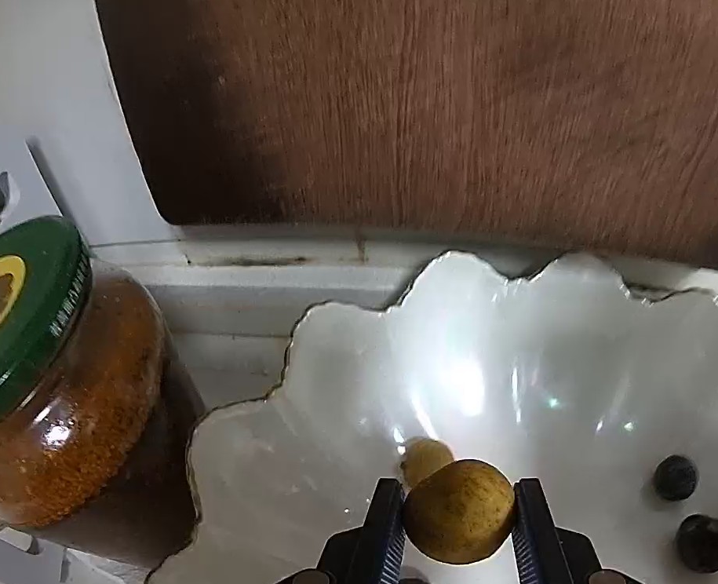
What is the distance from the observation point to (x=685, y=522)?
0.155 meters

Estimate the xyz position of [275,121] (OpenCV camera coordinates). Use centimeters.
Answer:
(-3.1, -6.0, 16.2)

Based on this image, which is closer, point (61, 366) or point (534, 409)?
point (61, 366)

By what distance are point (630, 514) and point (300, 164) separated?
0.674 ft

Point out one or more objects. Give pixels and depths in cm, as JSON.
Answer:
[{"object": "brownish-yellow round fruit", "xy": [458, 521], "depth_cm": 9.6}, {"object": "green-lidded jar", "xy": [46, 377], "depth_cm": 11.4}, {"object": "large wooden cutting board", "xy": [503, 32], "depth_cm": 12.4}, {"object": "white scalloped bowl", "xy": [322, 464], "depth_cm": 18.8}]

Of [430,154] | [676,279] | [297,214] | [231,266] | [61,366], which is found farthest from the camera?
[231,266]

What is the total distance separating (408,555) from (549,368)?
10.8 centimetres

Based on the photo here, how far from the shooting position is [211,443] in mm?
162

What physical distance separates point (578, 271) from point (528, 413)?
0.234ft

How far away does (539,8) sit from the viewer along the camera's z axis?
4.55 inches

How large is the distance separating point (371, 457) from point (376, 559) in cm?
11.9

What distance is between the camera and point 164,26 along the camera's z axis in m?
0.139

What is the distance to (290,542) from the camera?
0.171 m

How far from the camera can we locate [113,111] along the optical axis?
0.200m

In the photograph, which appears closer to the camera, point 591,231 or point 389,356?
point 591,231

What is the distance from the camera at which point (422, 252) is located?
23.4 cm

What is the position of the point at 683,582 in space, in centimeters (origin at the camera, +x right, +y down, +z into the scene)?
(13.9, 12.5, 14.7)

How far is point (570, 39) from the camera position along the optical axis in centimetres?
12.0
